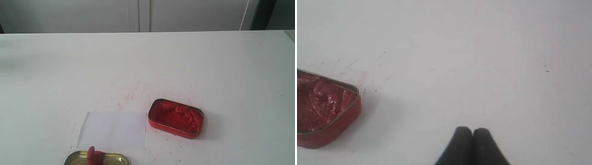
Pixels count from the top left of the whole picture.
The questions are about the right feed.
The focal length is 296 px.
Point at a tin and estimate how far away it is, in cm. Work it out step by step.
Position in the image: (314, 108)
Edge pixels: (321, 75), (321, 146)
Apparent size = 146 - 75 = 71 px
True size ~ 5.6 cm
Depth = focal length * true size / apparent size = 296 * 5.6 / 71 = 23.3 cm
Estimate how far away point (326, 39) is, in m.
0.344
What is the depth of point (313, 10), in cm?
40.8
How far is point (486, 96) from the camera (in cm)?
26.2
